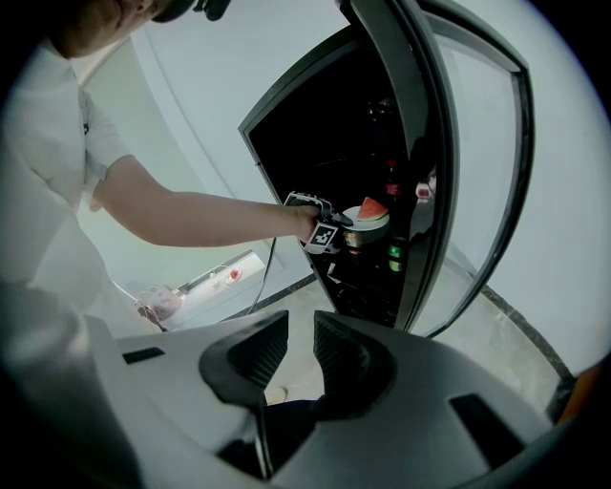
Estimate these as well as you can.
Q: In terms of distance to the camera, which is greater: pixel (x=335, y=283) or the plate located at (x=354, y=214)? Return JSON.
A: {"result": "pixel (x=335, y=283)"}
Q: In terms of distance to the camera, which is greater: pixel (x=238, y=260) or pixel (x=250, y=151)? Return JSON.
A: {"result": "pixel (x=238, y=260)"}
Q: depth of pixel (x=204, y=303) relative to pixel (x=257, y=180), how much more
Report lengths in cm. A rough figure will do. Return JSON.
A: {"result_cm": 24}
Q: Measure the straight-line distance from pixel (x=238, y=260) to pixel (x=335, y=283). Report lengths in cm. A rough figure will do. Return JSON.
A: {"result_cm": 85}
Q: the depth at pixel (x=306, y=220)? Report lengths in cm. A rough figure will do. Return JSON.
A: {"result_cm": 28}
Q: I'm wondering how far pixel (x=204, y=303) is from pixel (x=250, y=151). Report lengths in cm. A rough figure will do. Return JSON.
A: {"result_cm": 113}
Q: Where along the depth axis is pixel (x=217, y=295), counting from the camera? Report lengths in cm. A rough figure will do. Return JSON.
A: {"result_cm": 94}
